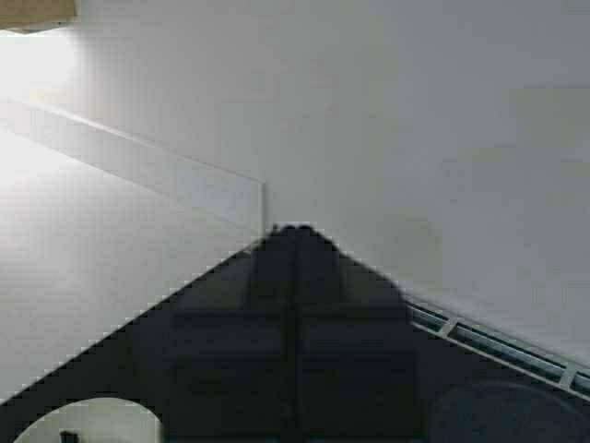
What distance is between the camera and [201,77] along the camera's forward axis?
0.99 m

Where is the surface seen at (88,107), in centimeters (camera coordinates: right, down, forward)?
(-47.2, -20.1, 120.8)

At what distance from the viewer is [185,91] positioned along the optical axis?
102.2cm

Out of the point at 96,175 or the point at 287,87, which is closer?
the point at 287,87

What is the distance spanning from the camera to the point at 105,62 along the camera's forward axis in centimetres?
112.3

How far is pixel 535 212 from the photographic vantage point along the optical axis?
0.74 m

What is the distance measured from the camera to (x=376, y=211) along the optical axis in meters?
0.88

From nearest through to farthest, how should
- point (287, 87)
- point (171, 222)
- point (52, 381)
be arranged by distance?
point (52, 381), point (287, 87), point (171, 222)

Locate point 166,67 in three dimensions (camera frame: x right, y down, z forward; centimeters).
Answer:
(-26.7, -24.0, 102.9)

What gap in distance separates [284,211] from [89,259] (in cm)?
32.3

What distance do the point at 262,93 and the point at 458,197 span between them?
1.134 ft

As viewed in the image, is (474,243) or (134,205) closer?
(474,243)

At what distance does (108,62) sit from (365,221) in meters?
0.60

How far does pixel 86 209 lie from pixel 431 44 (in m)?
0.71

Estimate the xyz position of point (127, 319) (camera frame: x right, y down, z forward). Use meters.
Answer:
(-0.268, 0.159, 0.825)

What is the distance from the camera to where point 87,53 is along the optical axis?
3.760ft

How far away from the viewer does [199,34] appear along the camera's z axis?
3.135 ft

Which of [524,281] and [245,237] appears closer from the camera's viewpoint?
[524,281]

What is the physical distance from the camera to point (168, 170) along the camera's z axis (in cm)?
112.3

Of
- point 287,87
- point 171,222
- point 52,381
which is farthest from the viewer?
point 171,222

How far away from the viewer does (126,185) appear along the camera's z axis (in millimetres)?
1194

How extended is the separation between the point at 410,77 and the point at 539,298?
33.6cm

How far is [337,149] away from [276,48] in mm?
176
